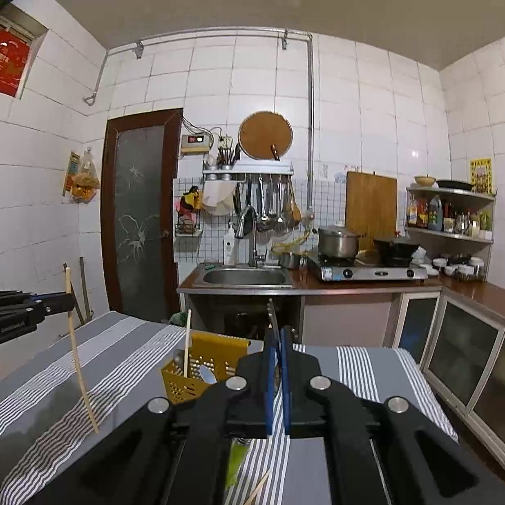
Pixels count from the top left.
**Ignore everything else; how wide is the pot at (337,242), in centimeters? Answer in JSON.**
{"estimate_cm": 23.4}

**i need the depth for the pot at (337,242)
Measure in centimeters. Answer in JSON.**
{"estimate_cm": 138.4}

